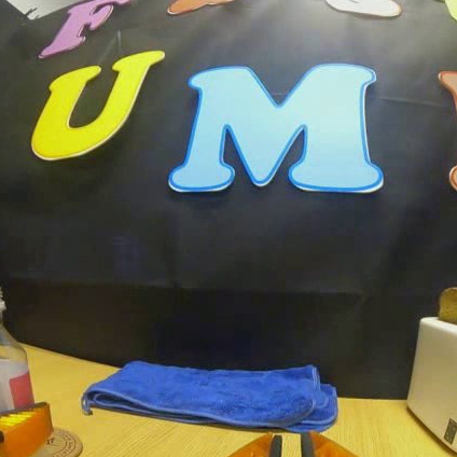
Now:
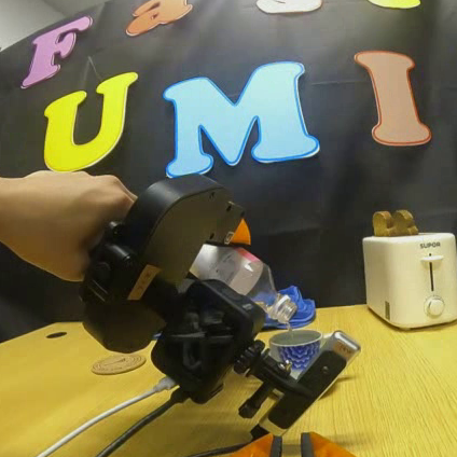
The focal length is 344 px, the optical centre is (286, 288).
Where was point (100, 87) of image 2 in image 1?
[118, 64]
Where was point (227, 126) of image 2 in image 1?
[263, 133]
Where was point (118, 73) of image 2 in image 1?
[142, 51]
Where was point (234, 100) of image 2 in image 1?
[278, 101]
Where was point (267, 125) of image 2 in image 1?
[317, 140]
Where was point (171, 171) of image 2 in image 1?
[176, 181]
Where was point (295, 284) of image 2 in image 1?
[314, 363]
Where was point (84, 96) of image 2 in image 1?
[98, 72]
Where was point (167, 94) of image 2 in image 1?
[194, 81]
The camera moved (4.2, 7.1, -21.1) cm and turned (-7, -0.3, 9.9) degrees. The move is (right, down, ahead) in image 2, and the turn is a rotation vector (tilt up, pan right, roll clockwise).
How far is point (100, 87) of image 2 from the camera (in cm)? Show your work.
In image 1: (118, 64)
Lens distortion: too large to triangulate
Depth ≈ 68.0 cm
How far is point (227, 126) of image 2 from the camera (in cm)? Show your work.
In image 1: (263, 133)
Lens distortion: too large to triangulate
Depth ≈ 69.3 cm
